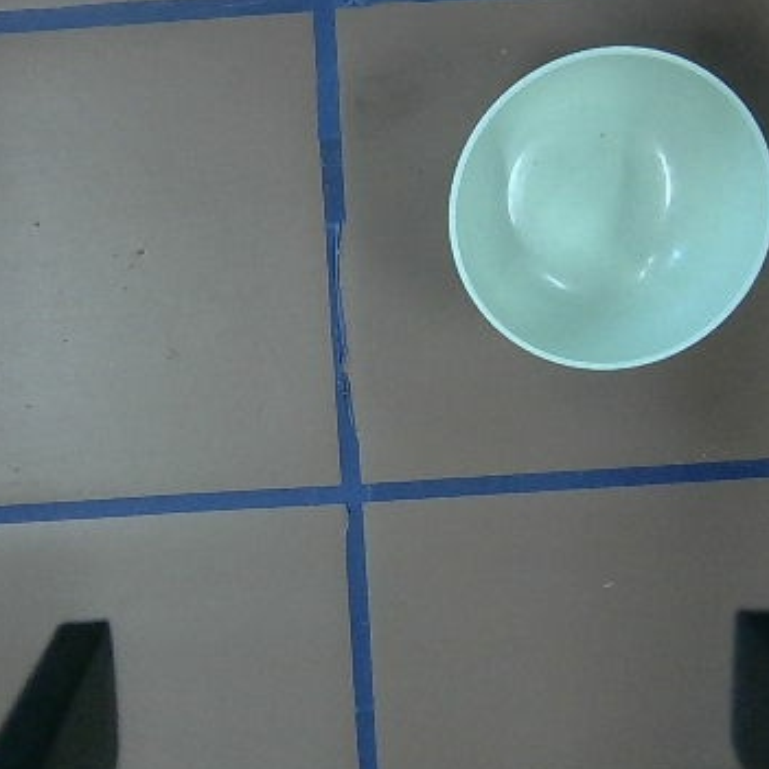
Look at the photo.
Question for the scene: gripper goes 16 cm ahead in its facing direction — is the green bowl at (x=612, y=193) still beyond it? Answer in JSON.
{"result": true}

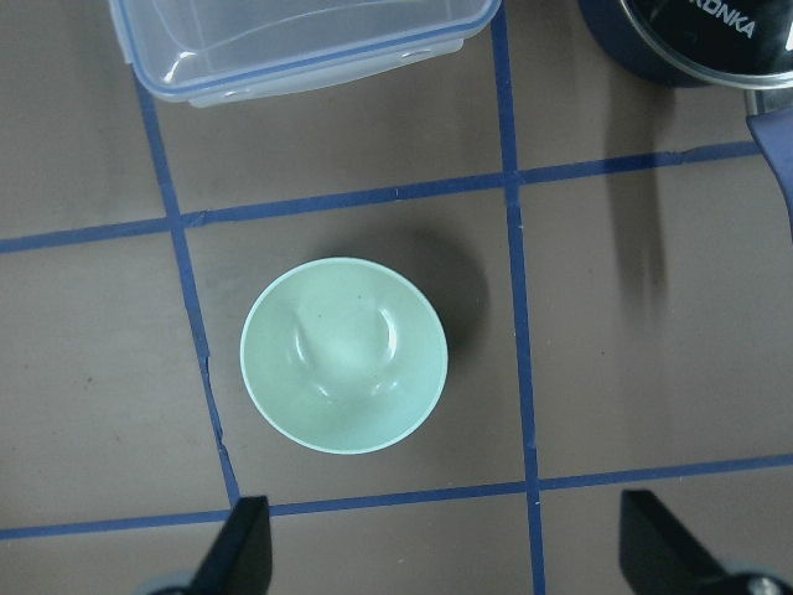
Question for the scene: gripper goes 40 cm ahead in its facing direction — is the green bowl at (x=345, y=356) still beyond it? Answer in JSON.
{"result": false}

